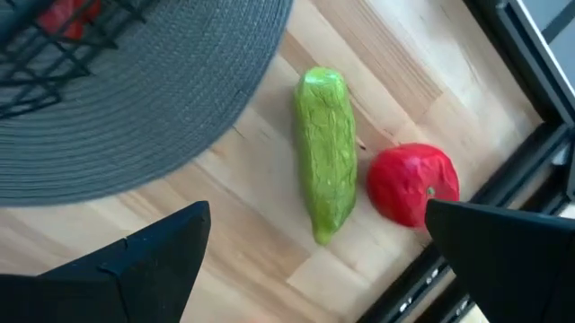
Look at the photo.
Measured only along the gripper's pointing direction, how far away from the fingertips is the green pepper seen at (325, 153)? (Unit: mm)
101
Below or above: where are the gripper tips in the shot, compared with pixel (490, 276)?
Above
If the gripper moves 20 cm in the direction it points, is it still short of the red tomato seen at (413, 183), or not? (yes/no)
No
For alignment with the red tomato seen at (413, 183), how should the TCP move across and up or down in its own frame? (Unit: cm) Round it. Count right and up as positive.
(7, -3)
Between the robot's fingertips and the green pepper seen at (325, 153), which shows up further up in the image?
The green pepper seen at (325, 153)
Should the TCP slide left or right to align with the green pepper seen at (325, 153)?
right
